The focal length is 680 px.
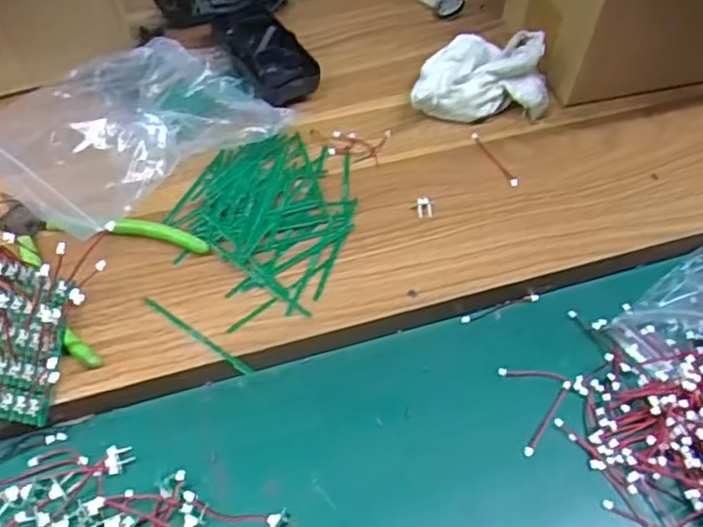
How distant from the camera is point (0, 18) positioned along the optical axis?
502 millimetres

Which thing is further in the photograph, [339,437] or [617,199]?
[617,199]

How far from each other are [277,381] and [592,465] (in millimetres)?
197

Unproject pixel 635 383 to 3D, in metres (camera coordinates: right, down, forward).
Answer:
(0.180, 0.076, 0.430)

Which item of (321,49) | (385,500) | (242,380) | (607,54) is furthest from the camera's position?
(321,49)

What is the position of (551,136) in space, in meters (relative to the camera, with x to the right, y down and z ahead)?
(0.153, -0.097, 0.520)

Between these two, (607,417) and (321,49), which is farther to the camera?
(321,49)

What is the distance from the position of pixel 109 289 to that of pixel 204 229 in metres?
0.071

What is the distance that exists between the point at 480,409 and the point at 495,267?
9.4 cm

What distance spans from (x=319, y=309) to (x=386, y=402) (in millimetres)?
72

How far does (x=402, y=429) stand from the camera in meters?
0.410

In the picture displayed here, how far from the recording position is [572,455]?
410 millimetres

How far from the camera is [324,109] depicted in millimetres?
535

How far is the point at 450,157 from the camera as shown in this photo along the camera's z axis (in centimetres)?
51.2

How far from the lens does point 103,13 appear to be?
0.519m

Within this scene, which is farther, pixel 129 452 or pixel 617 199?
pixel 617 199

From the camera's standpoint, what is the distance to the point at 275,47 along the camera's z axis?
1.742 feet

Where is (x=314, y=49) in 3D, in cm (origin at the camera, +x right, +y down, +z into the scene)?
(-3.2, -18.2, 57.6)

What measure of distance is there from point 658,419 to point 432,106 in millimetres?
268

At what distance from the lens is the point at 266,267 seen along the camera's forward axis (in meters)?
0.440

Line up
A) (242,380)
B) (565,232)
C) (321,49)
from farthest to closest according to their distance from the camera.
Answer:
(321,49), (565,232), (242,380)

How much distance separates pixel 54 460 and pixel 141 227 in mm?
151

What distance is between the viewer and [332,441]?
40.4 centimetres
